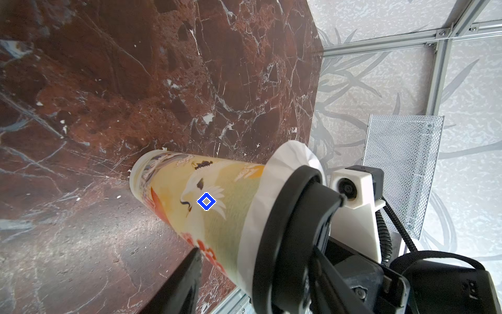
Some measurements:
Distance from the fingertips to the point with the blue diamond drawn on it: 37 millimeters.
